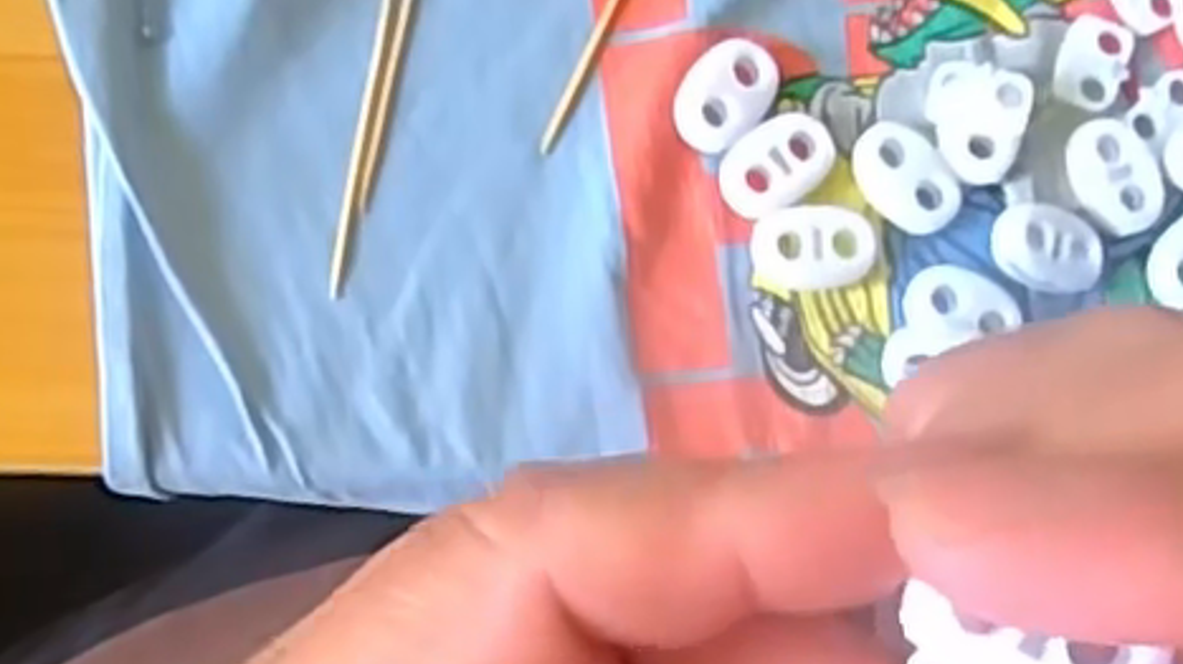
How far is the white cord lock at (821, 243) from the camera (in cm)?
27.6
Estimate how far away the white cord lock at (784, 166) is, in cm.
27.6
